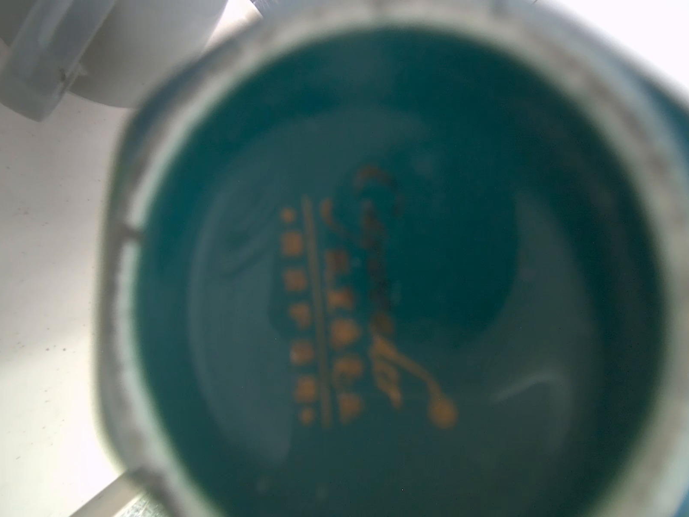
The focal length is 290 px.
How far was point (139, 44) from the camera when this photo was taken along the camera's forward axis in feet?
0.444

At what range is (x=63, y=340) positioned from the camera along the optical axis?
0.146 m

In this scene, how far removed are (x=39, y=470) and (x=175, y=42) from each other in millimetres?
187

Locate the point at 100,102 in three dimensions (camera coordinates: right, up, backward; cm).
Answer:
(-13.0, 7.9, -16.8)

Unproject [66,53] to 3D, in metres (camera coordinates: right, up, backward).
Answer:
(-0.100, 0.070, -0.115)

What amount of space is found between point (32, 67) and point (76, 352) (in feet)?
0.370

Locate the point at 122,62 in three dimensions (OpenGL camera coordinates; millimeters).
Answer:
(-102, 85, -144)

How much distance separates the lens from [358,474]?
6.8 centimetres

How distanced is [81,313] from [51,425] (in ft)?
0.152

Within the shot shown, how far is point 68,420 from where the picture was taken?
0.143 m

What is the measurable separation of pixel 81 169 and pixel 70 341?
8.1cm

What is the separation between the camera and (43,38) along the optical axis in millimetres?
111

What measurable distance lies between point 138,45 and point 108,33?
1.0 centimetres

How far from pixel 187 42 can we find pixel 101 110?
0.067 metres

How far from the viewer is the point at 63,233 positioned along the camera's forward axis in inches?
5.94

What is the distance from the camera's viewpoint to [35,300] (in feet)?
0.462

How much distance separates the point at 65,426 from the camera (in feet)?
0.467

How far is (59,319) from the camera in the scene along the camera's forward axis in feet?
0.478
